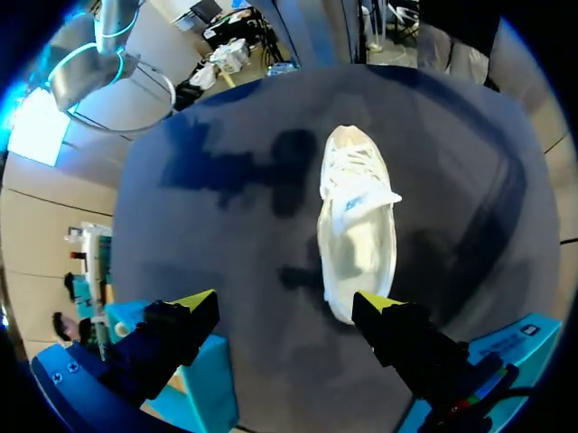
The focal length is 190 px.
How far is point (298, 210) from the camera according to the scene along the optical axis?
323 mm

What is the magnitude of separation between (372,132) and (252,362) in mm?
507

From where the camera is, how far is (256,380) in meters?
0.295

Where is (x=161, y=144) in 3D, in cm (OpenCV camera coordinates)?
(-42.5, -25.8, 50.6)

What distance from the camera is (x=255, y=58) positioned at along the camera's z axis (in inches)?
61.89

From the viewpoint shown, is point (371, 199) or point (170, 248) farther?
point (170, 248)

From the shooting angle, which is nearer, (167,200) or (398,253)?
(398,253)

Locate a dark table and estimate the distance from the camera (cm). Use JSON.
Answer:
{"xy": [218, 207], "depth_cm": 37.7}

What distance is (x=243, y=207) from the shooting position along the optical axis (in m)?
0.358

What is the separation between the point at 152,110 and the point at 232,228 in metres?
2.235

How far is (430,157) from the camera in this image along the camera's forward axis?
10.30 inches

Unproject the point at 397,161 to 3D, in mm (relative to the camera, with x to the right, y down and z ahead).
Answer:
(193, -103, 281)

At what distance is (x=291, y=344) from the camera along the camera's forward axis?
11.42 inches

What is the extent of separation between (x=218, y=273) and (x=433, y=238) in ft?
1.312

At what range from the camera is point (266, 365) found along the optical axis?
0.296 metres

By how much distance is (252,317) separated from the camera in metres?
0.320

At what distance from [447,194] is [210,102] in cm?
63.1

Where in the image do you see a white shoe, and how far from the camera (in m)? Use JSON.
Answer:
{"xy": [357, 234], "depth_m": 0.254}
